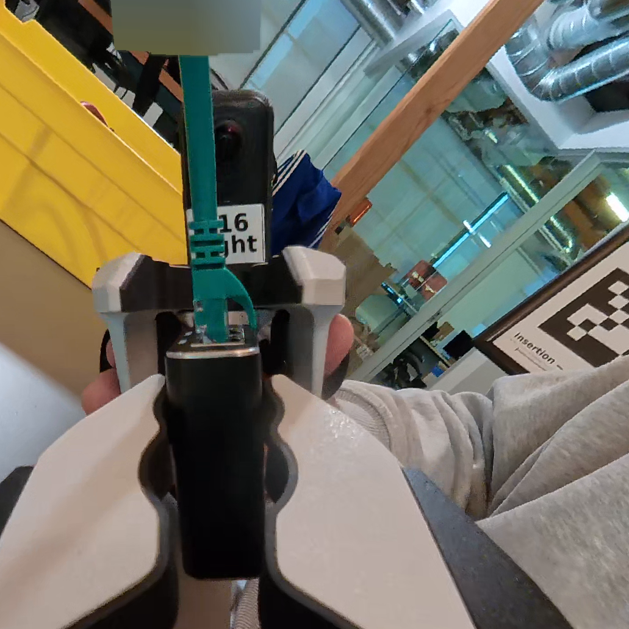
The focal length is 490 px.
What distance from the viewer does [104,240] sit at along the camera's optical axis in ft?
1.17

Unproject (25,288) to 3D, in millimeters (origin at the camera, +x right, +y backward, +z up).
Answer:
(-188, -298, 17)

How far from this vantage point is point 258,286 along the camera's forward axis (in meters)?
0.18

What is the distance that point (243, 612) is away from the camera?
22.2cm

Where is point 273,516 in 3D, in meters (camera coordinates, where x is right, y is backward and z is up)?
(-0.007, -0.077, -0.034)

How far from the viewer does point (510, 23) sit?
2860 millimetres

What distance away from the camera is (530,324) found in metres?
0.90

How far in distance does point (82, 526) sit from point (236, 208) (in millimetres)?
206

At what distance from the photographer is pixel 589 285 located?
0.91 metres

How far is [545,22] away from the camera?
12.838 ft

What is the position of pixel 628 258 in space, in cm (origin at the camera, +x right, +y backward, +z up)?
(48.0, -91.9, 6.9)

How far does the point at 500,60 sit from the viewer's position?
4186 mm

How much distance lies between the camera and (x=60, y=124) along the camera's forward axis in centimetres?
32.6
